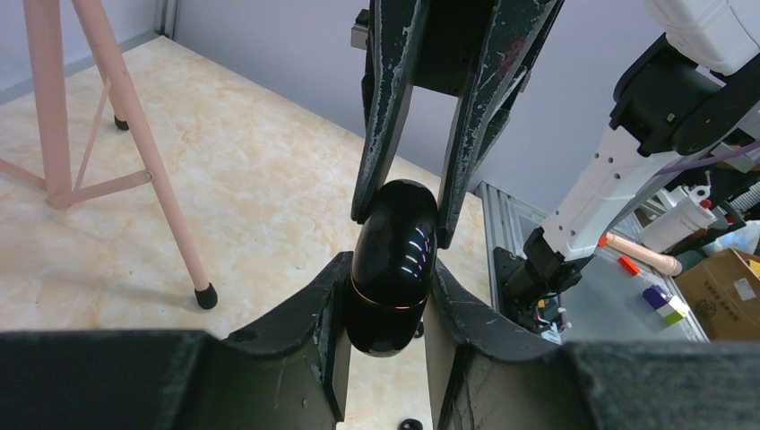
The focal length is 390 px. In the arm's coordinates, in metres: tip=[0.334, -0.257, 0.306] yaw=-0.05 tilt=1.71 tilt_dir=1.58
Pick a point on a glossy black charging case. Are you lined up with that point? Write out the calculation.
Glossy black charging case: pixel (392, 255)
Where the gripper would land if lowered vertically: (386, 265)
Offset right in the picture: about -0.012 m
Offset up in the picture: about -0.027 m (measured parallel to the ground, though from here the point appears above the landing spot)
Picture right, in the arm's axes = (cos(yaw), sin(yaw)) = (cos(-0.05), sin(-0.05)) = (0.999, -0.050)
Picture up, in the arm's axes = (-sin(yaw), cos(yaw)) = (0.050, 0.999)
Move = offset right * picture right + offset up * picture up = -0.012 * (0.999, -0.050) + (-0.027) * (0.050, 0.999) = (-0.013, -0.026) m
Target = tip + move = (0.334, -0.257) + (-0.013, -0.026) = (0.321, -0.283) m
Distance to move = sqrt((-0.013)^2 + (-0.026)^2) = 0.029 m
Lined up (within 0.02 m)? 0.029 >= 0.02, so no
